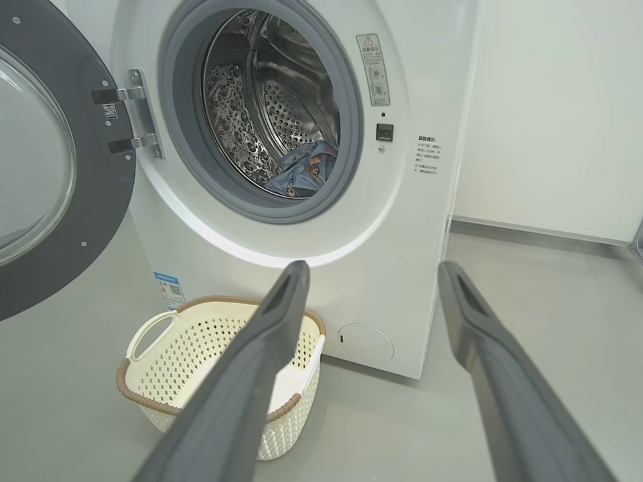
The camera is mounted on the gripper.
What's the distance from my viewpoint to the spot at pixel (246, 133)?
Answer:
Somewhere near 91.4 centimeters.
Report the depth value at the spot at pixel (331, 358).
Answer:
That's 69.5 centimeters.
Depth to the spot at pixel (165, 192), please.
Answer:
Maybe 63.7 centimeters.
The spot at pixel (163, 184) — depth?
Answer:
Roughly 63.7 centimeters.
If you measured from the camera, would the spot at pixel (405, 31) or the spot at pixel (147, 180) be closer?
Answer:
Going with the spot at pixel (405, 31).
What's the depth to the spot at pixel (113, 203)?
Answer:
Roughly 56.5 centimeters from the viewpoint.
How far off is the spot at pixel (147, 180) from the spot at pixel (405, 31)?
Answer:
Straight line: 49.3 centimeters.
